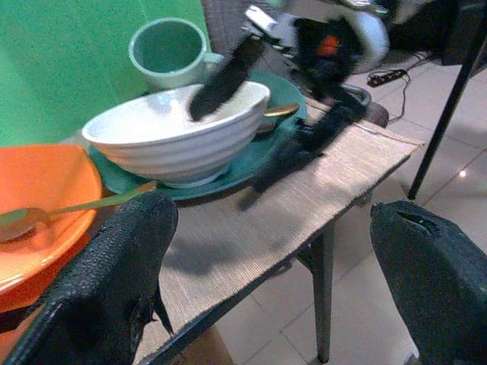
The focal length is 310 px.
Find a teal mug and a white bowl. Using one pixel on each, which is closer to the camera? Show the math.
Teal mug: pixel (168, 52), depth ≈ 34.9 cm
White bowl: pixel (149, 148), depth ≈ 20.6 cm
Comparison: 20.6 < 34.9
Closer: white bowl
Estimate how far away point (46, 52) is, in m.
0.349
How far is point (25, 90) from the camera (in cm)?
35.5
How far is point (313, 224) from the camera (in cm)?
24.6
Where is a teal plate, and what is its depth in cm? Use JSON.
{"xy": [117, 180], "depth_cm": 28.1}
